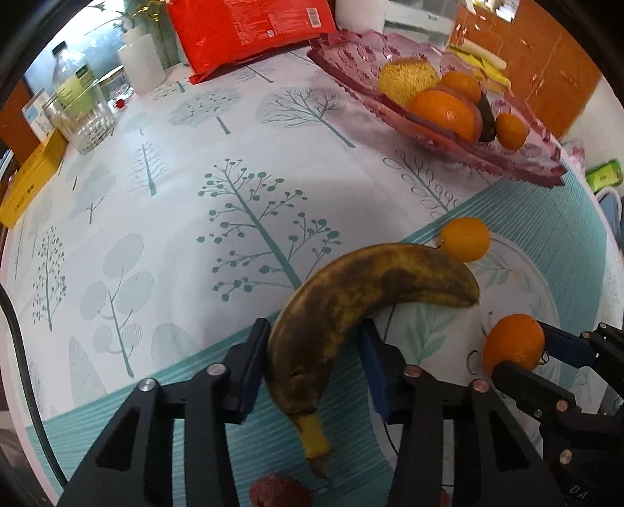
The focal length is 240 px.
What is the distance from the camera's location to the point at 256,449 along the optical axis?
0.335 ft

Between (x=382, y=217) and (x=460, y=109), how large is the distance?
9.7cm

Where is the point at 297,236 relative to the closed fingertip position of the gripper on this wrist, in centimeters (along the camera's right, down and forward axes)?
(-0.8, -5.2, 1.9)

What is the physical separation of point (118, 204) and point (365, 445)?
0.857 feet

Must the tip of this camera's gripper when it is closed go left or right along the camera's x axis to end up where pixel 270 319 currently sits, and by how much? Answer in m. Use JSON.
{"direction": "left", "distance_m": 0.022}

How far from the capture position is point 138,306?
129 mm

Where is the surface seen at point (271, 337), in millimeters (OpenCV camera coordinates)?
(-17, 32, 101)

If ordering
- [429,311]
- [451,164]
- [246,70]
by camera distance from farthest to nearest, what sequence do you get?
1. [246,70]
2. [451,164]
3. [429,311]

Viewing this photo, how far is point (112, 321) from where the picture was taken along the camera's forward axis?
123 mm

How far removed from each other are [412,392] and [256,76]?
35.0 centimetres

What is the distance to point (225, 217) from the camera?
0.504 ft

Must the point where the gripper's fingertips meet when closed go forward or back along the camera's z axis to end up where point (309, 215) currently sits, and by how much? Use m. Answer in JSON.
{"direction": "forward", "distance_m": 0.025}

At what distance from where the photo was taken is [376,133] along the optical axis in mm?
192

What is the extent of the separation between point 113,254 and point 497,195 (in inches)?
13.56

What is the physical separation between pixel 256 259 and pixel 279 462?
0.123 metres

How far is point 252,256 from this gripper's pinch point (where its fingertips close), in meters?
0.054

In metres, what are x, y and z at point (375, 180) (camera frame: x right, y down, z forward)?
(0.050, -0.064, 0.169)

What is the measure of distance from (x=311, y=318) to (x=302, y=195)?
94mm

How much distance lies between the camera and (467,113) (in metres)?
0.111

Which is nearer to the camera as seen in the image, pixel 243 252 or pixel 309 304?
pixel 309 304

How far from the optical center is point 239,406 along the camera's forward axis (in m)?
0.066

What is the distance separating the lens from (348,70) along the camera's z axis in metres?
0.182

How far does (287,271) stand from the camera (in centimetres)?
14.1

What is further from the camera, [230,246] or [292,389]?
[230,246]

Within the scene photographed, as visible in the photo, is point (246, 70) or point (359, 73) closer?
point (359, 73)

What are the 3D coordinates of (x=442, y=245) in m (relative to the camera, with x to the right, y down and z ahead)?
(0.086, -0.012, 0.139)

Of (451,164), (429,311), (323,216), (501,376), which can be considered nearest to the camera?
(501,376)
